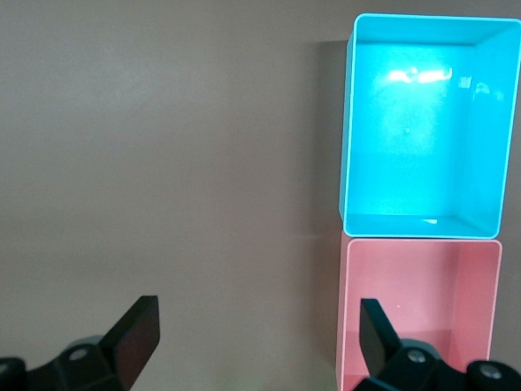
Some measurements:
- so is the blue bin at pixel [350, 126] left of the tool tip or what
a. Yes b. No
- b
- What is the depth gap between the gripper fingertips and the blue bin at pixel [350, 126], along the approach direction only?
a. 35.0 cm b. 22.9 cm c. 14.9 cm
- a
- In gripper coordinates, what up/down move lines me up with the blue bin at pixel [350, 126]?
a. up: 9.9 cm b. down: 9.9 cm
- a
